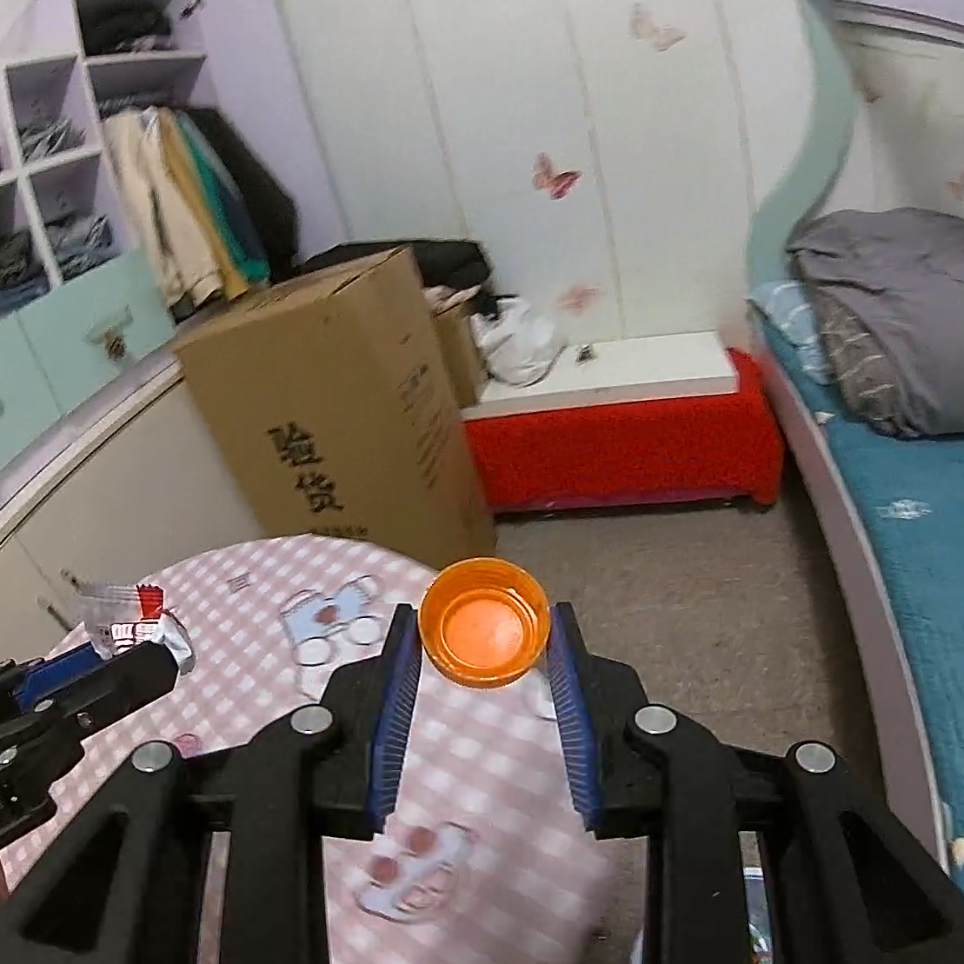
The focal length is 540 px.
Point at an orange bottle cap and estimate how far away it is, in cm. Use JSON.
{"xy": [482, 614], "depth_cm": 12.7}
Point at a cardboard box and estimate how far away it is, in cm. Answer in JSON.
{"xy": [318, 382], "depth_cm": 92.9}
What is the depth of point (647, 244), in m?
1.303
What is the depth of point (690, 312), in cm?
138.7
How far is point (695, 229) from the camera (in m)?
1.241
